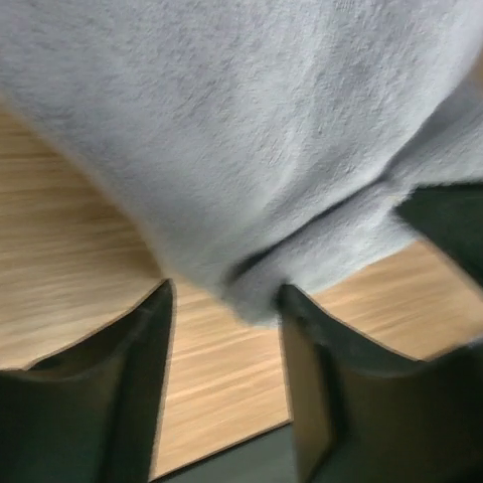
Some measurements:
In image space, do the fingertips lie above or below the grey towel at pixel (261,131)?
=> Below
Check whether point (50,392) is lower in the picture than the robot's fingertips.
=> Yes
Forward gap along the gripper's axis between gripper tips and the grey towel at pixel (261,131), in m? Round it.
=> Approximately 0.02 metres
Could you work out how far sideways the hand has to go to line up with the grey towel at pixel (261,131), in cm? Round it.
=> Right: 1 centimetre
